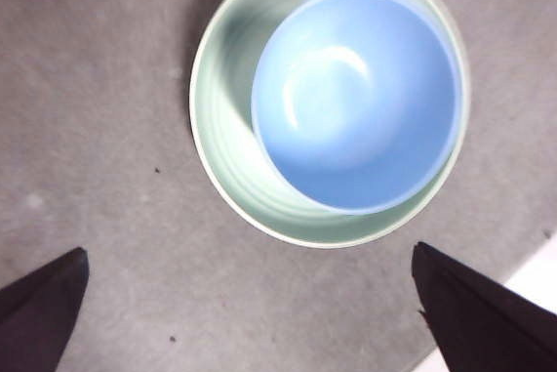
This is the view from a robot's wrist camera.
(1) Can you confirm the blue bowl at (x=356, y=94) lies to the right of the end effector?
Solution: Yes.
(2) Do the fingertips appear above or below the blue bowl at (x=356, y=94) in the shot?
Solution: Below.
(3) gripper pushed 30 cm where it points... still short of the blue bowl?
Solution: No.
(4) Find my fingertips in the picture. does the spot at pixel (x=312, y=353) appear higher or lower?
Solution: Lower.
